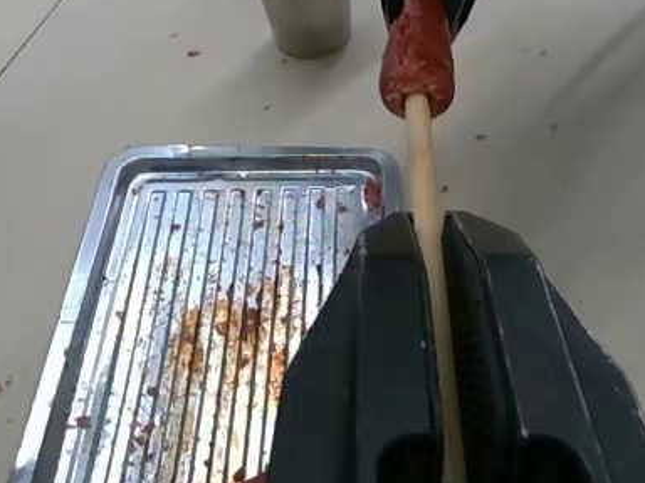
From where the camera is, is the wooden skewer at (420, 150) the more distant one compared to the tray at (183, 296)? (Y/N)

N.

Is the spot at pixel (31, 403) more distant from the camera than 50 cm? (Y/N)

N.

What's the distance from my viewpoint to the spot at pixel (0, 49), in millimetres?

425 mm.

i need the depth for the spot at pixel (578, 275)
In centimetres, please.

27.1 cm.

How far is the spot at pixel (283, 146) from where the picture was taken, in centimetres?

32.4 cm.

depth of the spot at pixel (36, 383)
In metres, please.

0.275 m.

